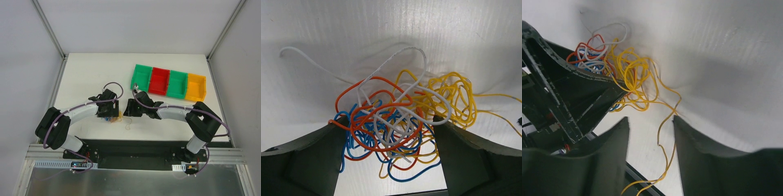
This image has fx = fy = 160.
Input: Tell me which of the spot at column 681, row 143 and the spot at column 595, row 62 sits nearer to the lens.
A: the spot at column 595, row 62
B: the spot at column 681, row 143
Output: B
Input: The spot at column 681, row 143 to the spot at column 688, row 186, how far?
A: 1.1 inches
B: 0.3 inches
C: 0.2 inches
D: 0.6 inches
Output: A
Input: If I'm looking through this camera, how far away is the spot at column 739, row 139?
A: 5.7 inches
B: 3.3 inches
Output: A
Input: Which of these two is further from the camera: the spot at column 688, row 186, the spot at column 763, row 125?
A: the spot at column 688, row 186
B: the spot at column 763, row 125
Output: B
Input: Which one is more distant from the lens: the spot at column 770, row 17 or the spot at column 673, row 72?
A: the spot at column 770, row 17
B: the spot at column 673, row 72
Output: B
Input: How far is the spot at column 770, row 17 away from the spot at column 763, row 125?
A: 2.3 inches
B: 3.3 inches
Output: B
